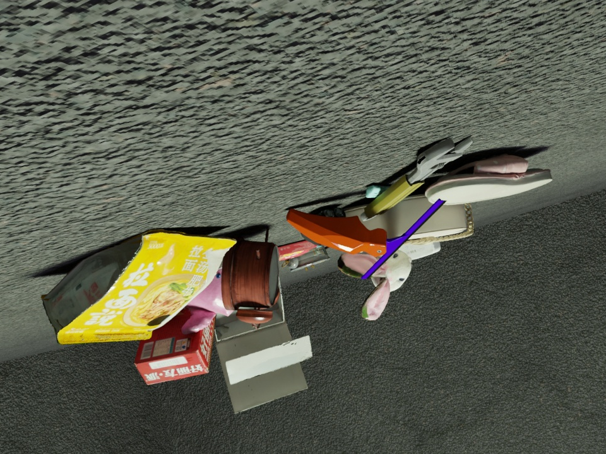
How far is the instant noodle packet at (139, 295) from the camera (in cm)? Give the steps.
Edge pixels: (47, 315), (235, 241)
Physical size across the line of sight ≈ 27.8 cm
Size in the image = √((235 - 47)² + (315 - 241)²) = 202 px
Focal length ≈ 580 px
Depth = focal length × physical size / size in the image = 580 × 27.8 / 202 = 79.8 cm
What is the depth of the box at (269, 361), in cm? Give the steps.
Edge pixels: (220, 316), (252, 408)
Physical size across the line of sight ≈ 21.2 cm
Size in the image = √((252 - 220)² + (408 - 316)²) = 97 px
Depth = focal length × physical size / size in the image = 580 × 21.2 / 97 = 126.8 cm
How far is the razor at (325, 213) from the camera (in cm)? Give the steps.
Edge pixels: (303, 237), (338, 204)
Physical size across the line of sight ≈ 7.9 cm
Size in the image = √((338 - 303)² + (237 - 204)²) = 48 px
Depth = focal length × physical size / size in the image = 580 × 7.9 / 48 = 95.5 cm
